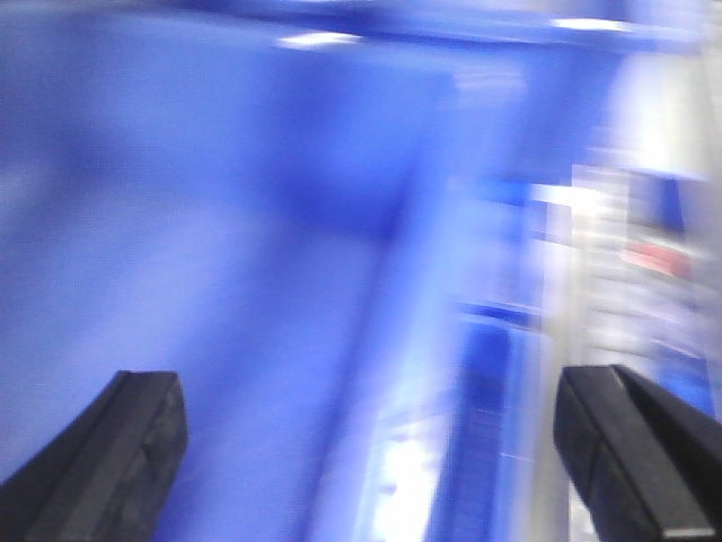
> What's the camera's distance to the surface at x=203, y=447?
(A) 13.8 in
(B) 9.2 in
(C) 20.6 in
A
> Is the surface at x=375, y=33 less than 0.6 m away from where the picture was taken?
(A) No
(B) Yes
B
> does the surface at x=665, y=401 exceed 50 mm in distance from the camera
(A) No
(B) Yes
B
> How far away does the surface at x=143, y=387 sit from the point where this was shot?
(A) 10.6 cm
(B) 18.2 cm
A
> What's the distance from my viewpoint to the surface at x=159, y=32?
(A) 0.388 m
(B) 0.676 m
A
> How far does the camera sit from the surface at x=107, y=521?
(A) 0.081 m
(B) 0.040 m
A
